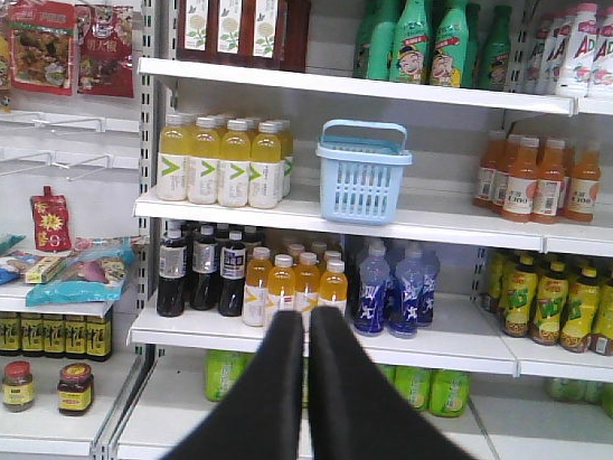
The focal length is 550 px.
From where the picture was taken, point (121, 36) is about 1.32 metres away.
Point (582, 149) has a depth from the camera of 1.37 metres.
Between point (121, 36) and point (295, 263), the distance is 0.69 metres.
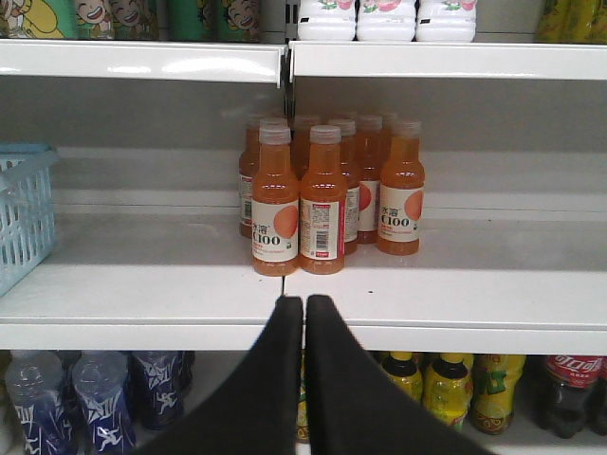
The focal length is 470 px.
From where the picture was taken, point (494, 339) is about 0.53 metres away.
Point (406, 200) has a depth from the camera of 0.67 metres.
Between point (354, 152) and point (53, 442), the distance is 0.58 metres.
